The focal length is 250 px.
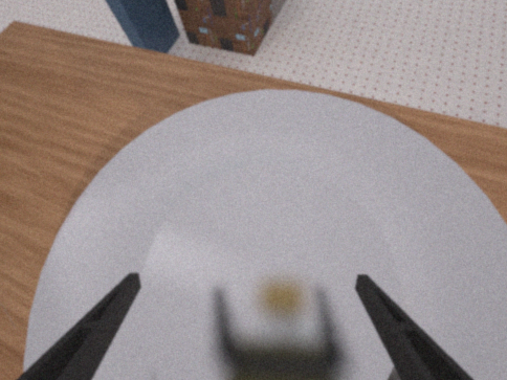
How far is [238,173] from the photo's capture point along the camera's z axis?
17.9 centimetres

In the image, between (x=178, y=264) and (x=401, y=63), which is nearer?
(x=178, y=264)

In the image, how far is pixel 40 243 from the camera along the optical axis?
17.8cm

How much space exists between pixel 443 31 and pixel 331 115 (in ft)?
5.817

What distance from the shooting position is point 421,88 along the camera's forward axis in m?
1.247

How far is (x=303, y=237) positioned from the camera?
0.157 meters

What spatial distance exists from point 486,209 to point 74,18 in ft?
8.364

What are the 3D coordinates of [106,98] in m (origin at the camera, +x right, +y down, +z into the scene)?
(-0.137, -0.085, 0.227)

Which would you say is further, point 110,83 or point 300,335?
point 110,83

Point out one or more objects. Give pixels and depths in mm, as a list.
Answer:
- plate (282,251): 155 mm

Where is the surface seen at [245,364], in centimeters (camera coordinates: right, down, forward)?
(-0.4, 9.4, 13.4)

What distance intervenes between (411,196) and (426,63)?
61.57 inches

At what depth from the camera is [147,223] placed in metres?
0.168

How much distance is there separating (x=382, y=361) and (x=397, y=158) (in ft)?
0.379

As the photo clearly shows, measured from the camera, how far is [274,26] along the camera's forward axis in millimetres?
1538

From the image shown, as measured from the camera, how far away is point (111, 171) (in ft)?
0.571

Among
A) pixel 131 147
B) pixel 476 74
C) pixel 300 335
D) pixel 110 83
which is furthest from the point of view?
pixel 476 74

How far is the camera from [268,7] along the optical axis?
1413 millimetres
